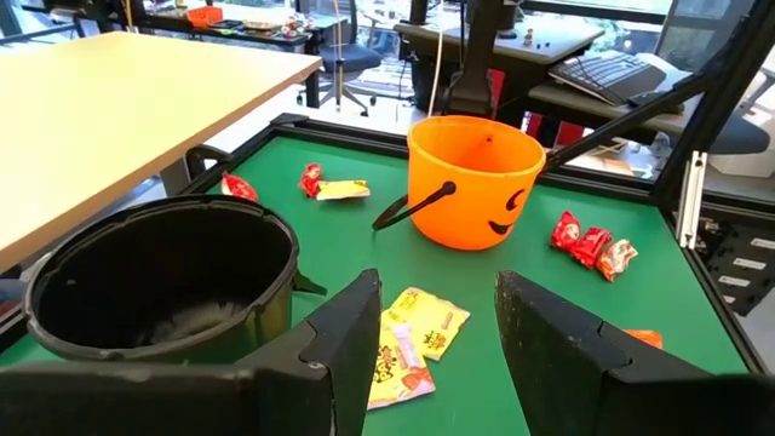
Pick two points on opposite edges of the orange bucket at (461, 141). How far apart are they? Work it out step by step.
True size ≈ 15.0 cm
Edges: (408, 164), (521, 208)
Apparent size = √((521 − 408)² + (208 − 164)²) = 121 px
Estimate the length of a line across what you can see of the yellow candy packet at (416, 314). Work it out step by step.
True size ≈ 7.6 cm
Edges: (396, 301), (453, 338)
Apparent size = √((453 − 396)² + (338 − 301)²) = 68 px
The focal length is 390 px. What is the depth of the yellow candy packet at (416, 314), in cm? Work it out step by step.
Distance = focal length × true size ÷ apparent size = 390 × 7.6 ÷ 68 = 43.6 cm
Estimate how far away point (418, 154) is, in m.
0.469
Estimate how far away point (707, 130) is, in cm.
58.4
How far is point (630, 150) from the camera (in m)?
0.843
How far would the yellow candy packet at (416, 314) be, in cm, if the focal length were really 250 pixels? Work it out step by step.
Distance = focal length × true size ÷ apparent size = 250 × 7.6 ÷ 68 = 27.9 cm
